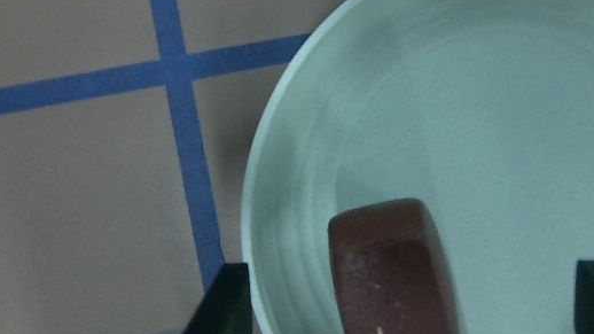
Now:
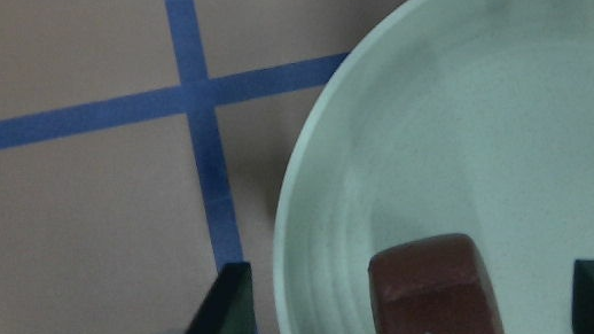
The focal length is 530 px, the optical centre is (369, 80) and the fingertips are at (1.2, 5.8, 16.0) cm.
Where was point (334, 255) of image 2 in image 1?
[300, 218]
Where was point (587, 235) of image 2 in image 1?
[536, 204]
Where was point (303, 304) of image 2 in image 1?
[269, 263]
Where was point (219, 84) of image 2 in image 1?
[197, 58]
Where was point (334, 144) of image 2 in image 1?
[301, 114]
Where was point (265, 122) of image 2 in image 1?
[240, 95]
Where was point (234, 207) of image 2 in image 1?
[209, 174]
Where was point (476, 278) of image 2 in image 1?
[421, 235]
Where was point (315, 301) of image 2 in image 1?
[282, 260]
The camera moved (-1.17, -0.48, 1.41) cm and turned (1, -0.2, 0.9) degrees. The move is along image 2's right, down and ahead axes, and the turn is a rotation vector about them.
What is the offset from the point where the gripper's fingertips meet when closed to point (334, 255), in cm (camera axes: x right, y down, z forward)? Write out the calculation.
In image 1: (300, 218)
Lens distortion: small
With the camera's turn undone = (300, 218) rotated by (-1, 0.2, -0.9) degrees = (304, 229)
Shift in x = 304 - 334 = -30 px
Pixels from centre = 304 - 369 = -65 px
Depth = (focal length * move right - pixels from centre * move ahead) / shift = (530 * (-1.17) - (-65) * 1.41) / (-30) = (-620.1 - (-91.65)) / (-30) = -528.45 / (-30) = 17.6 cm
Right of the camera = (x - centre x) * depth / focal length = (334 - 369) * 17.6 / 530 = -1.2 cm
Down from the camera = (y - centre y) * depth / focal length = (255 - 80) * 17.6 / 530 = 5.8 cm
Offset = (right, down, depth) - fingertips = (-1.2, 5.8, 17.6) - (1.2, 5.8, 16.0) = (-2.4, 0.0, 1.6) cm
Between the fingers? no
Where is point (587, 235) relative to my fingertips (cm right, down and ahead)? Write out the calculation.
In image 1: (536, 204)
Lens distortion: small
With the camera's turn undone = (536, 204) rotated by (-1, 0.2, -0.9) degrees = (541, 211)
Shift in x = 541 - 587 = -46 px
Pixels from centre = 541 - 369 = 172 px
Depth = (focal length * move right - pixels from centre * move ahead) / shift = (530 * (-1.17) - 172 * 1.41) / (-46) = (-620.1 - 242.52) / (-46) = -862.62 / (-46) = 18.8 cm
Right of the camera = (x - centre x) * depth / focal length = (587 - 369) * 18.8 / 530 = 7.7 cm
Down from the camera = (y - centre y) * depth / focal length = (235 - 80) * 18.8 / 530 = 5.5 cm
Offset = (right, down, depth) - fingertips = (7.7, 5.5, 18.8) - (1.2, 5.8, 16.0) = (6.5, -0.3, 2.8) cm
Between the fingers? no
